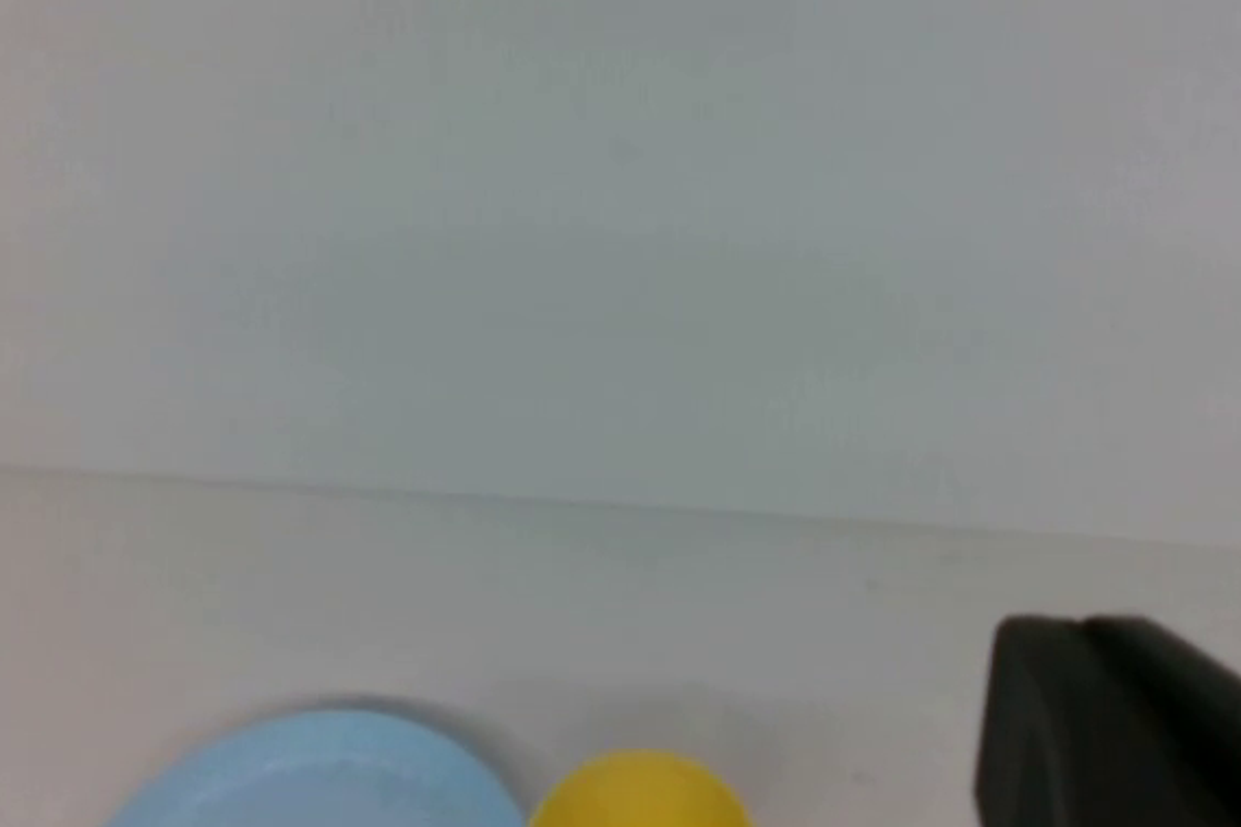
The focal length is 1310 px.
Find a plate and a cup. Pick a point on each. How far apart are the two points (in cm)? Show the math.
Plate: pixel (319, 790), depth ~ 52.2 cm
Cup: pixel (637, 804), depth ~ 45.2 cm
Difference in the image plane ~ 12.2 cm
Depth difference = 52.2 - 45.2 = 7.0 cm
Straight-line distance = sqrt(difference in the image plane**2 + depth difference**2) = sqrt(12.2**2 + 7.0**2) = 14.1 cm
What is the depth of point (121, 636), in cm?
58.4
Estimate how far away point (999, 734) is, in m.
0.113
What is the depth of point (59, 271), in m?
0.584
